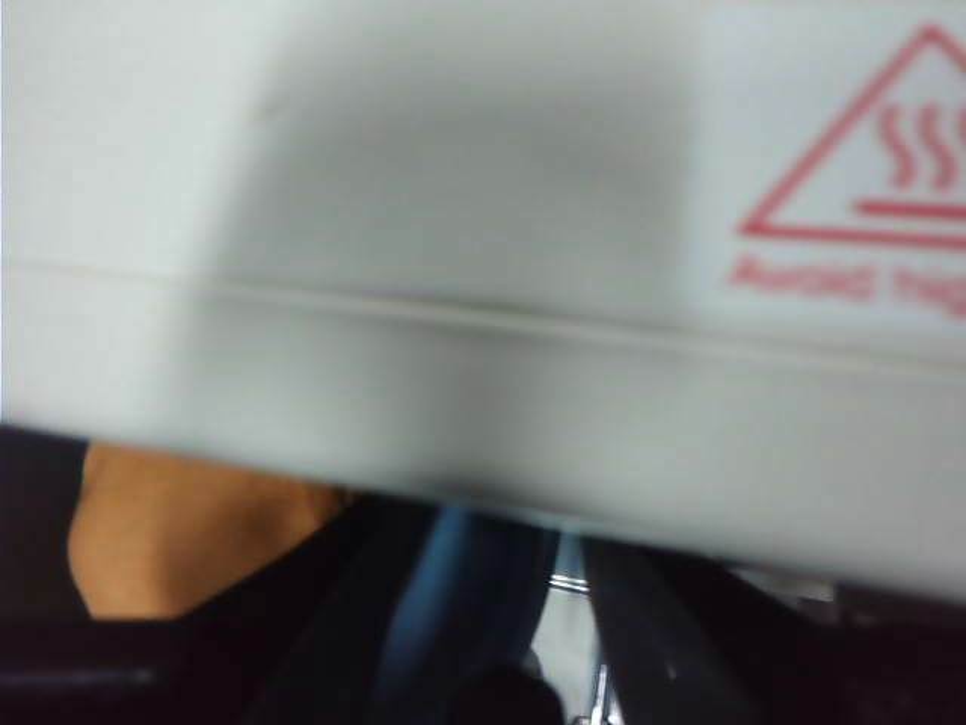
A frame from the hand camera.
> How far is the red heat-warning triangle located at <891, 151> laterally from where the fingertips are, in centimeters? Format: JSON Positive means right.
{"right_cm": 4}
